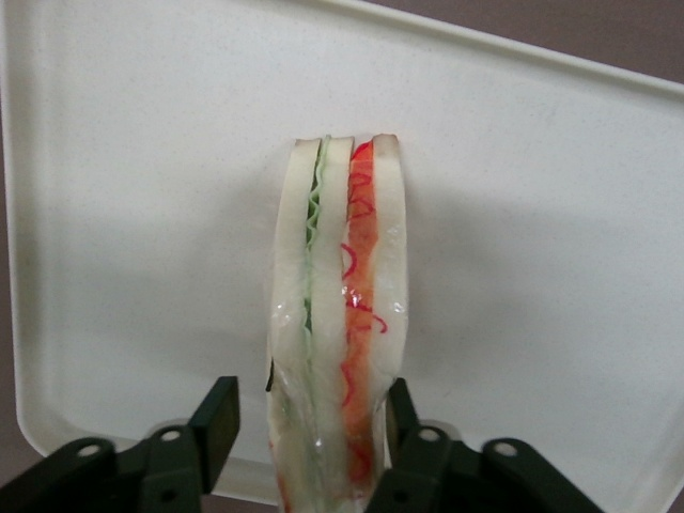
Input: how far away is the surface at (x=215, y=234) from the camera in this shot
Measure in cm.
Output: Roughly 20.4cm.
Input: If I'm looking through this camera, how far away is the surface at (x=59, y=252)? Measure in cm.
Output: Roughly 20.8cm.
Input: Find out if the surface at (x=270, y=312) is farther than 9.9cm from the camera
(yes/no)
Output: Yes.
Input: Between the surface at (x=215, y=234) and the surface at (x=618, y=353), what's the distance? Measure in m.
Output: Roughly 0.222m.
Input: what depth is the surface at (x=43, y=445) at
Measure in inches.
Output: Roughly 9.3in.
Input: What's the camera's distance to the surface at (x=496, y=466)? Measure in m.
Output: Roughly 0.099m.
